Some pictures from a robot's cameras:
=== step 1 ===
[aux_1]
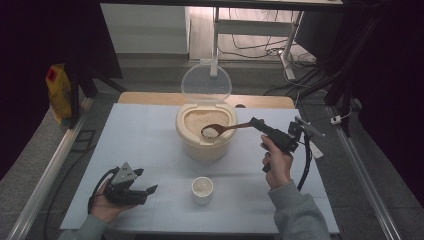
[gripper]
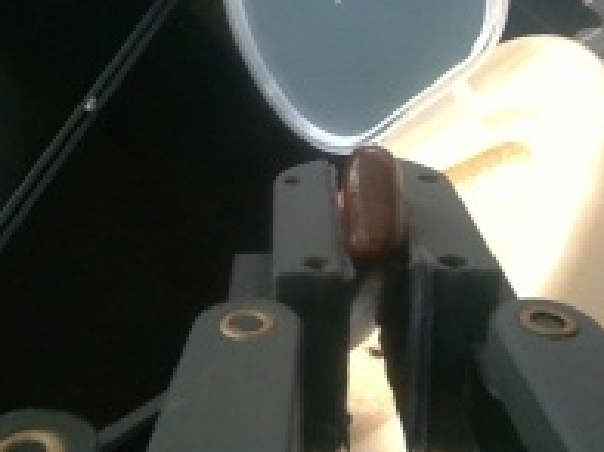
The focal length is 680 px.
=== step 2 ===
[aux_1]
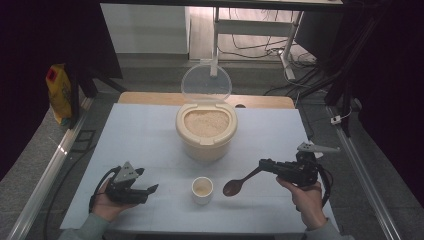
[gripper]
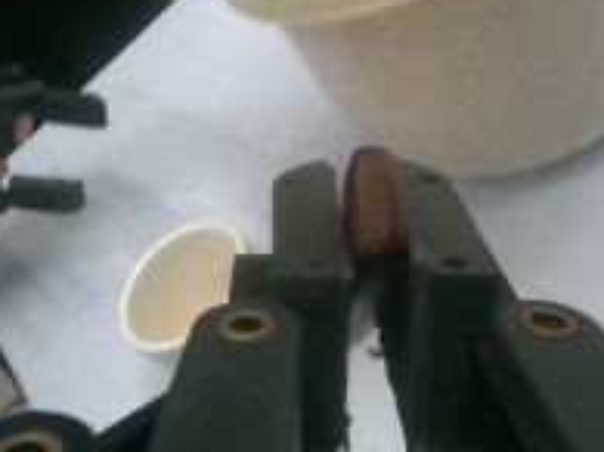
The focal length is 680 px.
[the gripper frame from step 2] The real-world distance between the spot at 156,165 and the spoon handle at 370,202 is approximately 40.7 centimetres.
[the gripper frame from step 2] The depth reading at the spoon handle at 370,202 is 9.1 centimetres.
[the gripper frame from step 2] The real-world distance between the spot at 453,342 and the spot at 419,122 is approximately 21.0 centimetres.
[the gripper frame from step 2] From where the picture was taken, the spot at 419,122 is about 28.0 centimetres away.
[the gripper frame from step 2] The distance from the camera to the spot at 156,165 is 48.1 centimetres.
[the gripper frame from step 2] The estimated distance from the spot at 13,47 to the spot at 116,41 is 20.3 centimetres.
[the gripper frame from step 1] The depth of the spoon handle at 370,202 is 9.1 centimetres.
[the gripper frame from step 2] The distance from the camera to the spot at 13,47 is 124.5 centimetres.
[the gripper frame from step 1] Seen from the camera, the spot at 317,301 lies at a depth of 8.0 centimetres.
